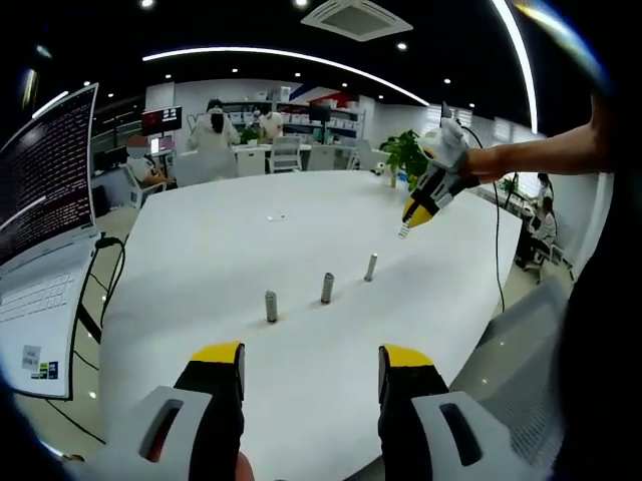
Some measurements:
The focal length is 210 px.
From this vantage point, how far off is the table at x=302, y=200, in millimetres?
774 mm
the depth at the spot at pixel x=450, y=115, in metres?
1.656 m
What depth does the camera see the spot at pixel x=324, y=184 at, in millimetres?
1010 mm
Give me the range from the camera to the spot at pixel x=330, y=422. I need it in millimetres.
179 mm
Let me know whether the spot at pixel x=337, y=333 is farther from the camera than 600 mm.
No
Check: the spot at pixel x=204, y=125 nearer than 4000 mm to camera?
Yes
